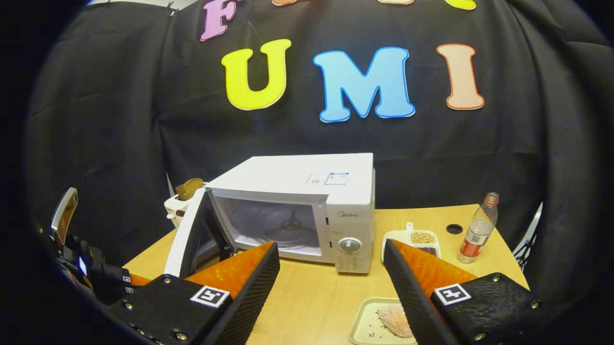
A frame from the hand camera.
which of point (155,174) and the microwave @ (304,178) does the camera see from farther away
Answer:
point (155,174)
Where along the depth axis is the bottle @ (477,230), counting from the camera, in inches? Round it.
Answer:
12
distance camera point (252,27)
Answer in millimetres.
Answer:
586
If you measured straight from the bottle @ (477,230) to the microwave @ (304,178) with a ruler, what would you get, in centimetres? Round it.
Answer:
41
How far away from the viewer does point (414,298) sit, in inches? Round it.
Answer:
3
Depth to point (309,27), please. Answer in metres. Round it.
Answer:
0.53
